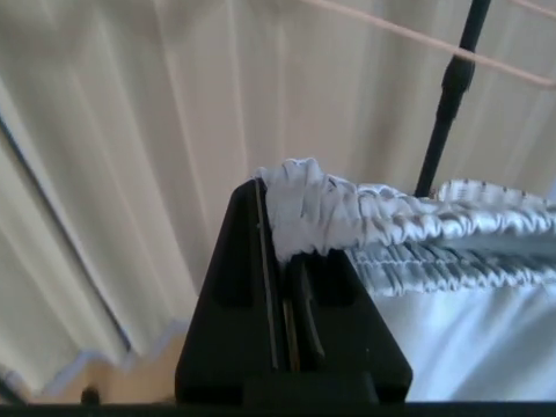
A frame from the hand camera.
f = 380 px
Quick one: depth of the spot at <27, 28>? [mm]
507 millimeters
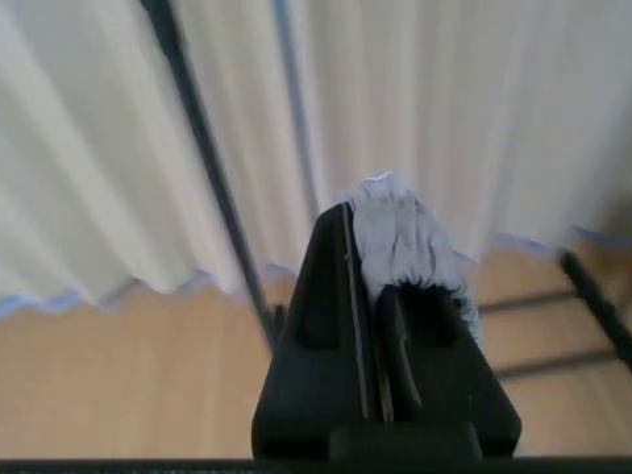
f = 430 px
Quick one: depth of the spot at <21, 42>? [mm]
656 millimeters
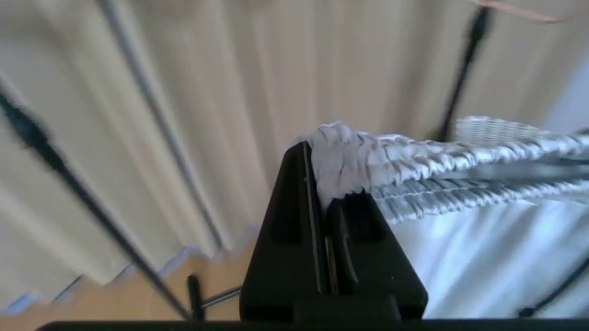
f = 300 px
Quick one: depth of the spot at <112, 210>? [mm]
842 millimeters
